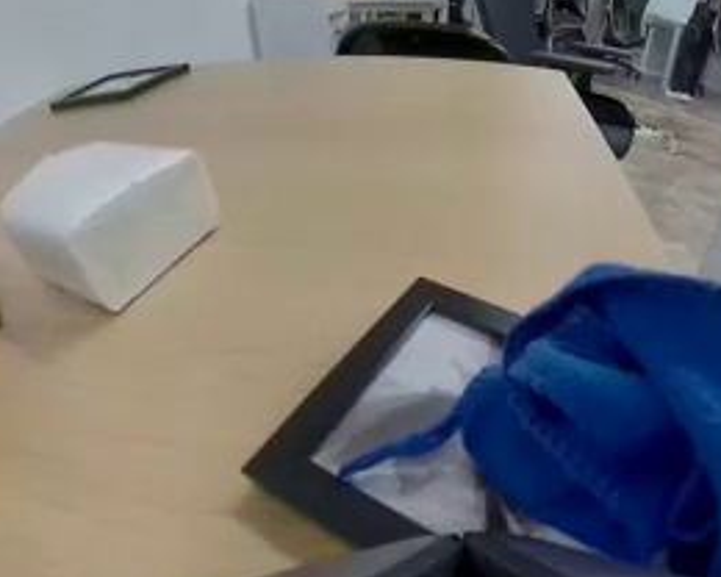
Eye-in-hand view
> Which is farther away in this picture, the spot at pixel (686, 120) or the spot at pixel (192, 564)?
the spot at pixel (686, 120)
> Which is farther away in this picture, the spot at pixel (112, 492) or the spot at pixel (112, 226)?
the spot at pixel (112, 226)
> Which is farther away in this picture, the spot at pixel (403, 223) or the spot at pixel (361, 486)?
the spot at pixel (403, 223)
